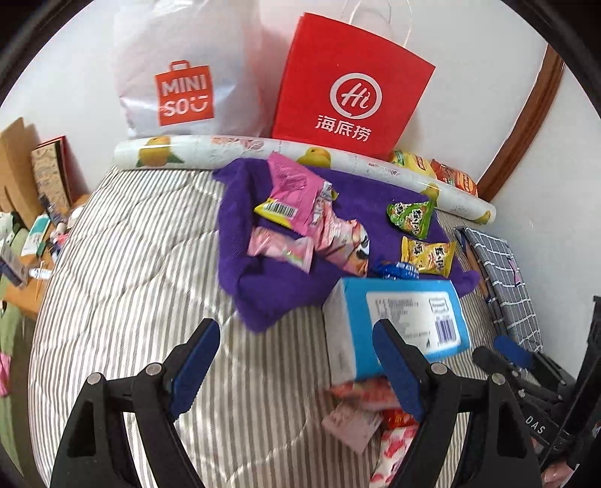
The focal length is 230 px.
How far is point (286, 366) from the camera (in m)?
0.198
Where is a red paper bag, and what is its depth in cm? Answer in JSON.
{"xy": [351, 90], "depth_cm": 27.7}
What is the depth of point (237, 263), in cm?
20.0
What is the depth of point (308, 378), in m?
0.196
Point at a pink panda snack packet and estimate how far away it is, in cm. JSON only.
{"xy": [268, 243], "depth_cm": 23.9}
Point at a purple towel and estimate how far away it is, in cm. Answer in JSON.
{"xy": [266, 288], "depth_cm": 19.9}
